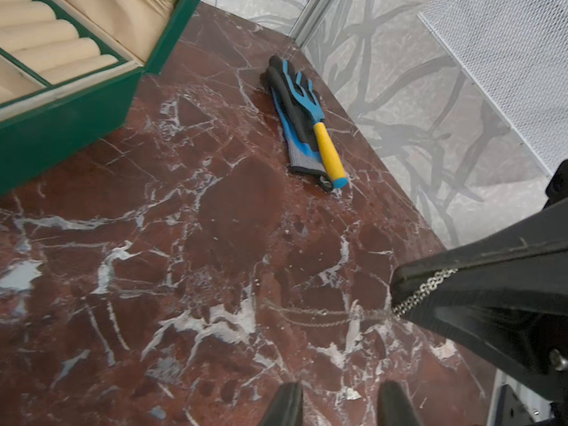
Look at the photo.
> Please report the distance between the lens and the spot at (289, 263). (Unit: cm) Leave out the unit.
32.8
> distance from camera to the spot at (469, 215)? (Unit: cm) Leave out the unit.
60.2
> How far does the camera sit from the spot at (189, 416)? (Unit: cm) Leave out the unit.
21.0
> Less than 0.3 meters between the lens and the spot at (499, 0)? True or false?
False
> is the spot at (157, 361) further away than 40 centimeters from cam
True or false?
False
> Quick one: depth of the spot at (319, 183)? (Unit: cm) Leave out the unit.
44.1
